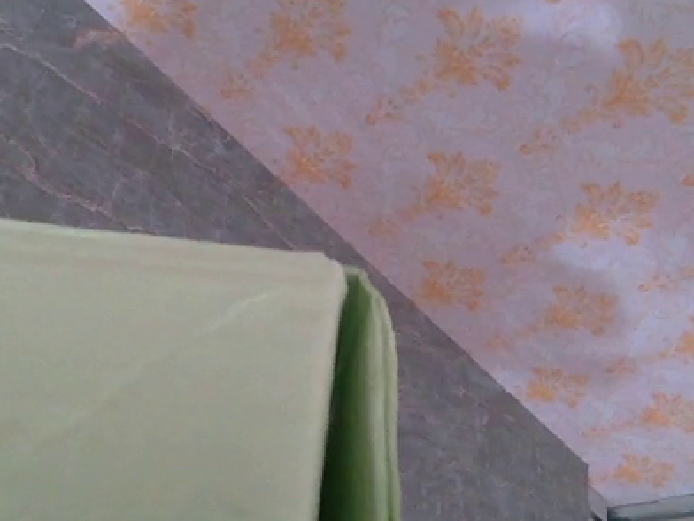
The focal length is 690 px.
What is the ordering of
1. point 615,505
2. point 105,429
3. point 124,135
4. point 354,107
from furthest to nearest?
point 615,505 > point 354,107 > point 124,135 > point 105,429

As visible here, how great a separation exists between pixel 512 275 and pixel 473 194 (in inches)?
3.13

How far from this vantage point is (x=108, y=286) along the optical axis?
0.08 meters

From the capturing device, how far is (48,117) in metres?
0.36

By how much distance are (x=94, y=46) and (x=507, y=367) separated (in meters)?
0.40

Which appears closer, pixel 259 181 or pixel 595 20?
pixel 595 20

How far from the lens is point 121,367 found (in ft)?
0.24

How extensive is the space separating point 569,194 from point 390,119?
0.12m

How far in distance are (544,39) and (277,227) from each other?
196 millimetres

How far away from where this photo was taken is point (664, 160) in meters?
0.42

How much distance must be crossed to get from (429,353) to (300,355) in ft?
1.54

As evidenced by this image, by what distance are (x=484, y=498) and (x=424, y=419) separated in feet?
0.26

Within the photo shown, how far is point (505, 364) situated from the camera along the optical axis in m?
0.58

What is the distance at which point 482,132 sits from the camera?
0.43 m

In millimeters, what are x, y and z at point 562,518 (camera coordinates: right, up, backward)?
(178, -215, -589)

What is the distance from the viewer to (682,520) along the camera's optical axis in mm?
655

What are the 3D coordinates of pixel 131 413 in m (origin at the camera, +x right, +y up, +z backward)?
(-0.022, -0.016, -0.069)

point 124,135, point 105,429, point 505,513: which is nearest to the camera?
point 105,429

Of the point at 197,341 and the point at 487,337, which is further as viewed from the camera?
the point at 487,337

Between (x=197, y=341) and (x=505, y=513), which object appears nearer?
(x=197, y=341)

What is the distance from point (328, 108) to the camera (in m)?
0.44

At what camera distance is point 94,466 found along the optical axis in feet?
0.21

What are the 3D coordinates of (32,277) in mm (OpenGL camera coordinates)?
(-38, -2, -80)
